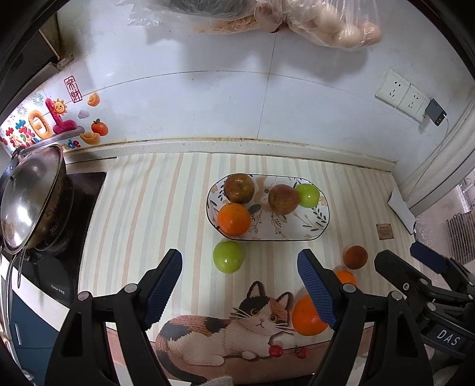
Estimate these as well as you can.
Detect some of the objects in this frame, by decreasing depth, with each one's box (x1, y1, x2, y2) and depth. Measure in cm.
white patterned oval plate: [206, 174, 330, 241], 39.4 cm
green apple: [295, 183, 320, 208], 37.8 cm
brown red apple: [223, 173, 255, 204], 36.2 cm
brown red apple: [268, 184, 300, 215], 35.5 cm
orange fruit: [218, 203, 251, 236], 33.4 cm
orange fruit: [343, 245, 368, 270], 32.6 cm
green apple: [213, 241, 244, 273], 31.2 cm
orange fruit: [335, 270, 357, 286], 30.4 cm
orange fruit: [292, 295, 328, 336], 24.7 cm

